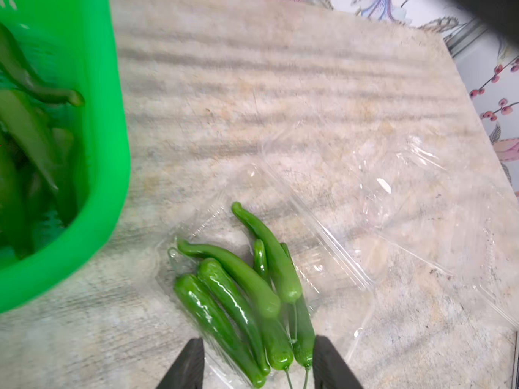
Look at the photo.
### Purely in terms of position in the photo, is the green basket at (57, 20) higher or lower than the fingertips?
In the photo, the green basket at (57, 20) appears higher than the fingertips.

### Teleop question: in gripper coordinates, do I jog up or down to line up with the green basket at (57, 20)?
In the end effector's frame, pointing straight at the green basket at (57, 20) requires the gripper to move up.

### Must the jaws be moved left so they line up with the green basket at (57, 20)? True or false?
True

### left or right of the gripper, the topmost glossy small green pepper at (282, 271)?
Relative to the gripper, the topmost glossy small green pepper at (282, 271) is on the right.

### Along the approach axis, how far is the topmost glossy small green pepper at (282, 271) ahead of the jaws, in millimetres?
The fingertips would come level with the topmost glossy small green pepper at (282, 271) after a forward move of 119 millimetres.

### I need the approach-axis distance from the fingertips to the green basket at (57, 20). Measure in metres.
Only counting the approach direction, the green basket at (57, 20) is forward of the fingertip plane by 0.207 metres.

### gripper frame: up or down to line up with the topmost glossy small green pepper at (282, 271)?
In the gripper's frame, the vertical direction toward the topmost glossy small green pepper at (282, 271) is down.

